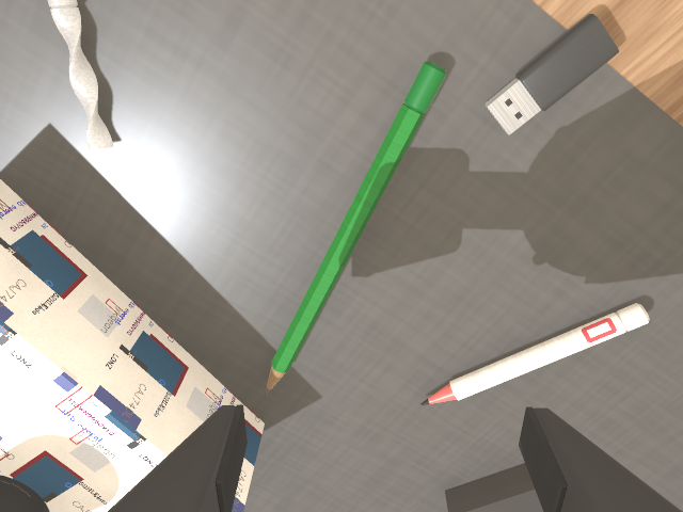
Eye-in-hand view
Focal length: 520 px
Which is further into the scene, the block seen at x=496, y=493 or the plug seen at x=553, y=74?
block
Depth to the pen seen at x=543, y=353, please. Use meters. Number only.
0.199
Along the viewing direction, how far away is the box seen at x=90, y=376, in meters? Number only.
0.169
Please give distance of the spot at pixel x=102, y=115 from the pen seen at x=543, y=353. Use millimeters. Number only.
180
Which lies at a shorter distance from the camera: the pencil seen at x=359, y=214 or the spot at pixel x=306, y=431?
pencil seen at x=359, y=214
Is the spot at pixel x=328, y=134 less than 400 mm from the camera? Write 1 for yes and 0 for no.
1
